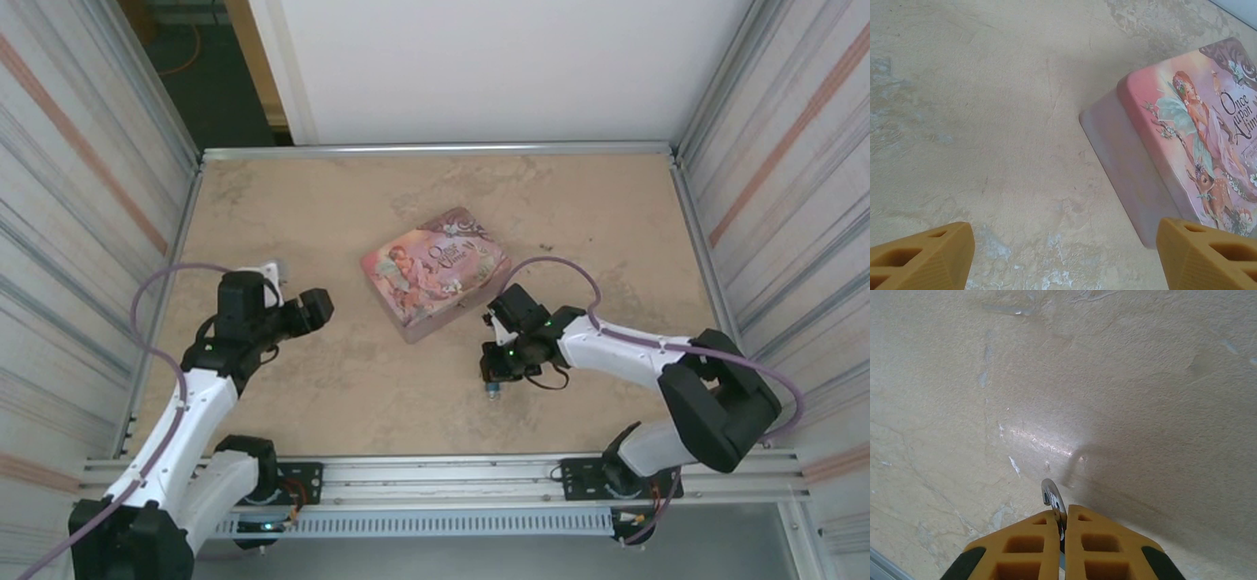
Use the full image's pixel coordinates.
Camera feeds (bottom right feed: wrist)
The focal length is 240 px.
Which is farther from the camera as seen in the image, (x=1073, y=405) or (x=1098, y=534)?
(x=1073, y=405)

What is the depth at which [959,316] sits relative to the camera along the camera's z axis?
0.348 feet

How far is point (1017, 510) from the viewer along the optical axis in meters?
0.123

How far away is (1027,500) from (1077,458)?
1.48 inches

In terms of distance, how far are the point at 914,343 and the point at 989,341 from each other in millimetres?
50

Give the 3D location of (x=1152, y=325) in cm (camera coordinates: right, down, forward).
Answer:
(2.8, -3.5, 7.6)

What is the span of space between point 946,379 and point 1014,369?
4.3 centimetres

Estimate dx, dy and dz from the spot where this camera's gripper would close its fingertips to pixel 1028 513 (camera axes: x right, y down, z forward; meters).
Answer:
(-0.019, 0.005, 0.027)

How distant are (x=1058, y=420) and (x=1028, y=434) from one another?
0.056 ft

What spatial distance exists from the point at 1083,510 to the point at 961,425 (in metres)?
0.078

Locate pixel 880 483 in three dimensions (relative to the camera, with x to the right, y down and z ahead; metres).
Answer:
(-0.136, 0.036, 0.173)

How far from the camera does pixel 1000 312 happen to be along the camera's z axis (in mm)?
97

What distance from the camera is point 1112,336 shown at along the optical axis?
82 millimetres

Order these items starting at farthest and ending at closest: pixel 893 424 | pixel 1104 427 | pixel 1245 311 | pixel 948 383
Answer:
pixel 893 424 > pixel 948 383 > pixel 1104 427 > pixel 1245 311

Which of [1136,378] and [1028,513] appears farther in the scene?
[1028,513]

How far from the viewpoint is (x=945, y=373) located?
119 mm

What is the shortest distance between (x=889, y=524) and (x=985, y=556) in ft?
0.576

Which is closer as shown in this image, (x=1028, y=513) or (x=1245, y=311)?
(x=1245, y=311)

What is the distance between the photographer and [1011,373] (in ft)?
0.339

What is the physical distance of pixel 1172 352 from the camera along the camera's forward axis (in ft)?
0.248

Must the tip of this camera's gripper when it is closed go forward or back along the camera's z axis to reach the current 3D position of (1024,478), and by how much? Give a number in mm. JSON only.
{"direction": "forward", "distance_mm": 22}

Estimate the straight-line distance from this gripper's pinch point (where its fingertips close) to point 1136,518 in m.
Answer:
0.029

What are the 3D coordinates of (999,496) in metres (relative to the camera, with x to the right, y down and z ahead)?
(-0.035, 0.033, 0.126)

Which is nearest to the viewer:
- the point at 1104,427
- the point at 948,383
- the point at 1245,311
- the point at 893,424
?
the point at 1245,311

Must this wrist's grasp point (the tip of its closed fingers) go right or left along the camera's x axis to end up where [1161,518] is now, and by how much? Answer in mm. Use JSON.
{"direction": "right", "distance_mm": 37}

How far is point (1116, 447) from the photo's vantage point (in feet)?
0.302

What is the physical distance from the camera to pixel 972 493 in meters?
0.134
